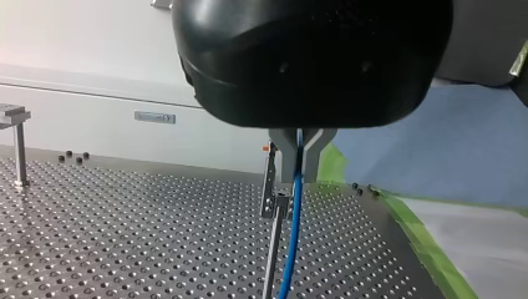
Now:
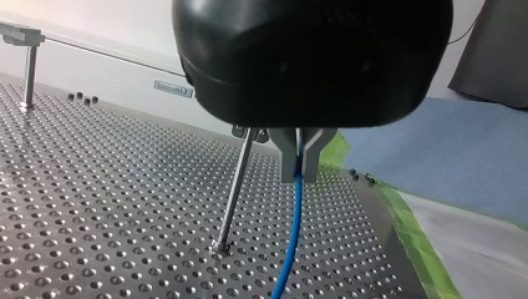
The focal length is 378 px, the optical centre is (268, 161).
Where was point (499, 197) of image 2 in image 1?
[495, 182]
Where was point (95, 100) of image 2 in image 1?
[86, 156]
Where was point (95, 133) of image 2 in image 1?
[99, 203]
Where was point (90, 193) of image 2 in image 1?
[118, 286]
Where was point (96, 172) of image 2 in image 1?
[116, 256]
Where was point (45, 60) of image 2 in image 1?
hidden
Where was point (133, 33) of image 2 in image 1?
[103, 63]
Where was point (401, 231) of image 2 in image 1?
[420, 252]
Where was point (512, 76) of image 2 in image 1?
[486, 56]
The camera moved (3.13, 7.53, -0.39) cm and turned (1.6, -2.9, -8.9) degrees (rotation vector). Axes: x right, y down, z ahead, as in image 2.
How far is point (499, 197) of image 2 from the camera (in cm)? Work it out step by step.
Match in image 1: (495, 182)
Lens distortion: small
Without the rotation = (495, 182) rotated by (-1.6, 2.9, 8.9) degrees = (515, 231)
Disparity in y = 231 - 197 = 34 px
Pixels from centre = 231 - 161 = 70 px
Depth = (focal length * move down - pixels from centre * move ahead) / disparity = (378 * 7.53 - 70 * (-0.39)) / 34 = (2846.34 - (-27.3)) / 34 = 2873.64 / 34 = 84.5 cm
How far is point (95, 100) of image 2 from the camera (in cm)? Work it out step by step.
Match in image 1: (86, 156)
Lens distortion: small
Without the rotation = (86, 156) rotated by (-1.6, 2.9, 8.9) degrees = (111, 141)
Disparity in y = 141 - 100 = 41 px
Pixels from centre = 141 - 161 = -20 px
Depth = (focal length * move down - pixels from centre * move ahead) / disparity = (378 * 7.53 - (-20) * (-0.39)) / 41 = (2846.34 - 7.8) / 41 = 2838.54 / 41 = 69.2 cm
